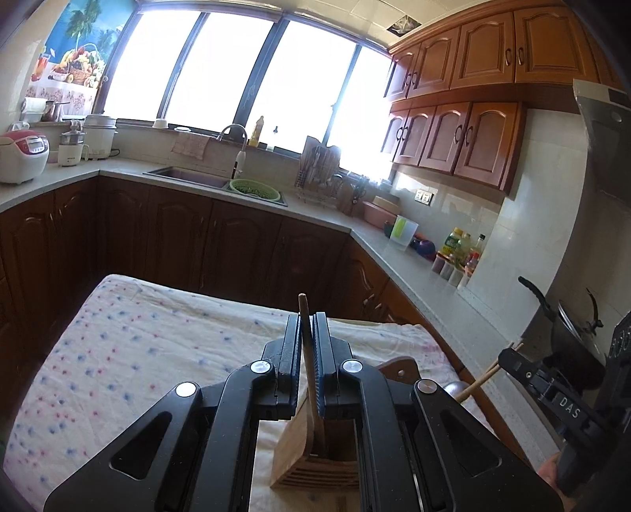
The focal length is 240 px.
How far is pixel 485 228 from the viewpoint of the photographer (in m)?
0.971

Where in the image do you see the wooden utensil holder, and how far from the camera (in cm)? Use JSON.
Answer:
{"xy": [316, 465], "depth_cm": 13.6}

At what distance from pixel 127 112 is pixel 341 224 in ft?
6.266

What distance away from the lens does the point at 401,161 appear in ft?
4.493

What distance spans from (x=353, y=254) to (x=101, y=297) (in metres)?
1.047

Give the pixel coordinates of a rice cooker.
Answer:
[22,158]

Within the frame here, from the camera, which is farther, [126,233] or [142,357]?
[126,233]

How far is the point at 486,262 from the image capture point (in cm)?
74.7

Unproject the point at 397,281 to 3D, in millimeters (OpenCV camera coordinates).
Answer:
(325, 81, 798)

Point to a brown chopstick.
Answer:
(306, 327)

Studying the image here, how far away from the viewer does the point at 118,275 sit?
0.390 metres

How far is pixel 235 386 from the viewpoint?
0.069 m

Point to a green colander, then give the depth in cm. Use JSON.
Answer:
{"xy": [254, 189], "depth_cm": 132.3}

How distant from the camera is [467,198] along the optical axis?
44.37 inches

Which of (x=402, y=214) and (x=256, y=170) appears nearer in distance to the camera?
(x=256, y=170)

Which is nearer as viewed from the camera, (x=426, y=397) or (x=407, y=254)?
(x=426, y=397)

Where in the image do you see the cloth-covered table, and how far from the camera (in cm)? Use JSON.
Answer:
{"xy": [130, 347], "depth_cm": 27.5}

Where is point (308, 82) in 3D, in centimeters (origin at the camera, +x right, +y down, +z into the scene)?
(3.8, -135.8, 152.1)

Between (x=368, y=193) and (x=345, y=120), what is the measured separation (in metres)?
0.635

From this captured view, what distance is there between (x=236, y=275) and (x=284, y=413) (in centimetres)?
125.2

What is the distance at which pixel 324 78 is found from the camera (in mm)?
1522

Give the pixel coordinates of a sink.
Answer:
(185, 177)

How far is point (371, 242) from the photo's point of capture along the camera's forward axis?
111.4cm
